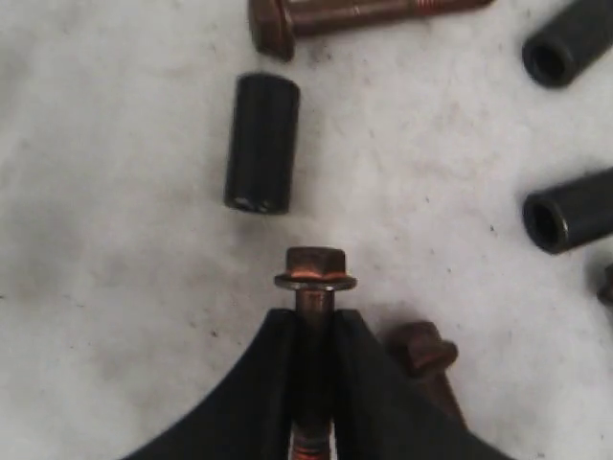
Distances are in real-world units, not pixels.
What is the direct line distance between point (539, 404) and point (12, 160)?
Best guess: 6.3 inches.
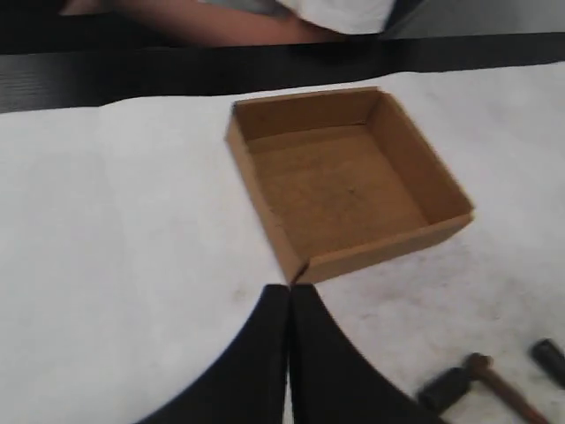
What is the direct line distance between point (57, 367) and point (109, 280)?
Best guess: 2.2 inches.
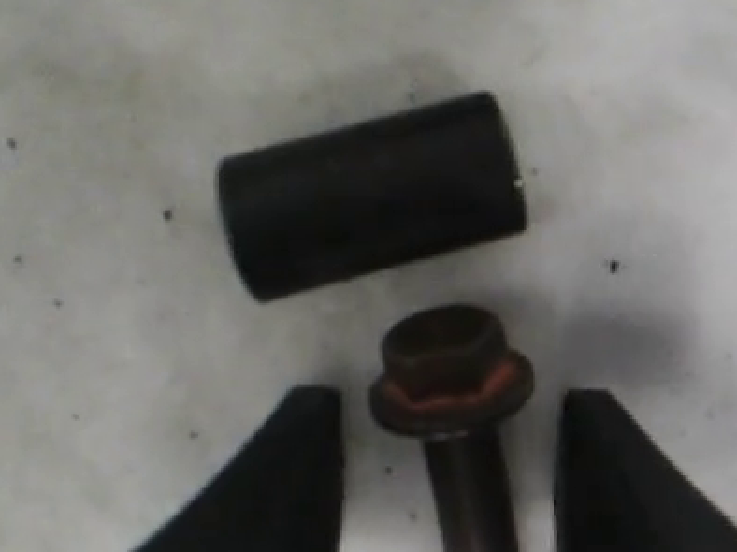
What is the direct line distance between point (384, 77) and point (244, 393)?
Best guess: 1.8 inches.
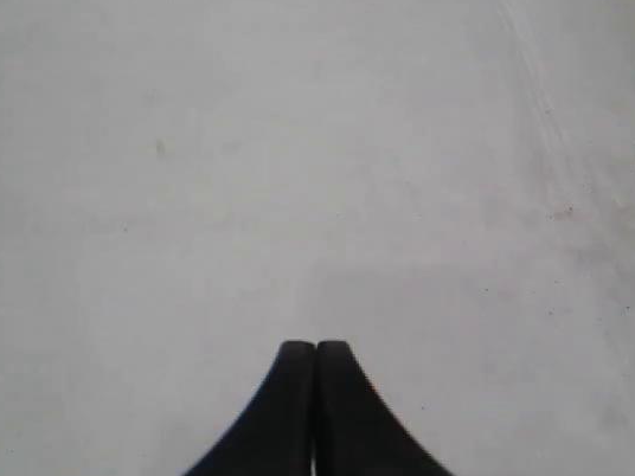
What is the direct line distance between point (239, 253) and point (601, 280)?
Best guess: 6.2 inches.
